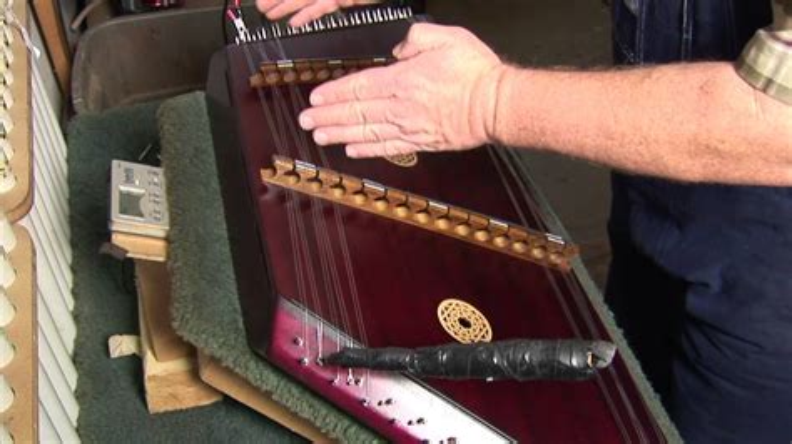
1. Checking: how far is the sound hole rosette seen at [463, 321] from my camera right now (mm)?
1210 mm.
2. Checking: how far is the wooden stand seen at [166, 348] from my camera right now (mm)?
1374 mm.
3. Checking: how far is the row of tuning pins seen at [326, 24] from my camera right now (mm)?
1551 mm.
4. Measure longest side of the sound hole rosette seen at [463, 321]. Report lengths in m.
0.057 m.
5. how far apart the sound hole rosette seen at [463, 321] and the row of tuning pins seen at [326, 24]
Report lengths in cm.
49.1 cm.
